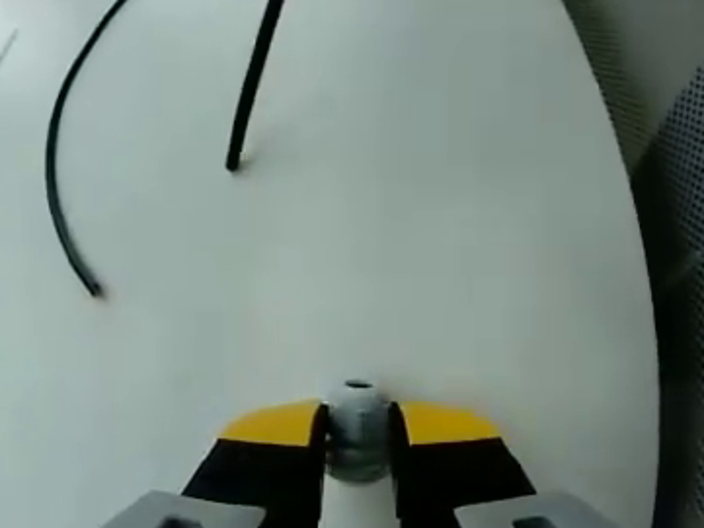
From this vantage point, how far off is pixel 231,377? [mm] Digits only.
153
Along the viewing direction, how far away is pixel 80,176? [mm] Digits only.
204
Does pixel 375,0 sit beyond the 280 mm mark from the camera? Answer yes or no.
no
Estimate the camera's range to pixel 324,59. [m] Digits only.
0.188
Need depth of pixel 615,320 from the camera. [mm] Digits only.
128
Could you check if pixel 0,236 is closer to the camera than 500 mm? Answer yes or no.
yes
